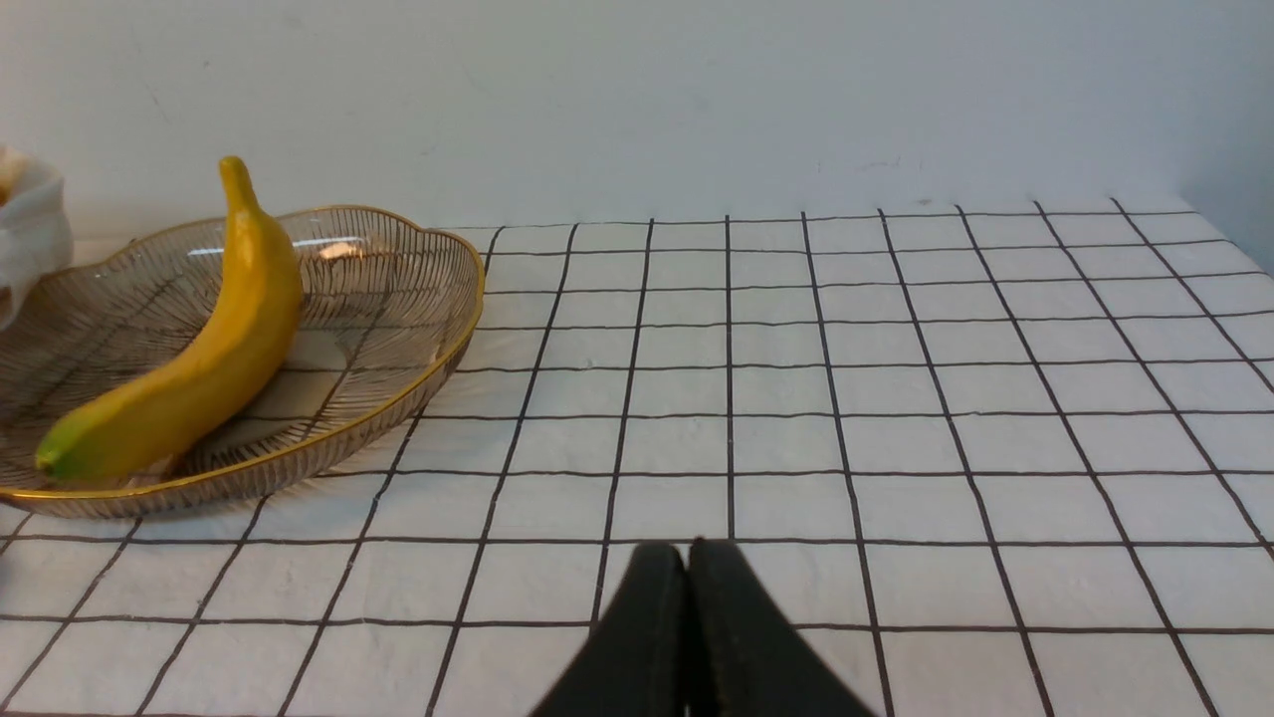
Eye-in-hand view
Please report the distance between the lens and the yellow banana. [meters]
0.414

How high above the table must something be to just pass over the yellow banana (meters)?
0.073

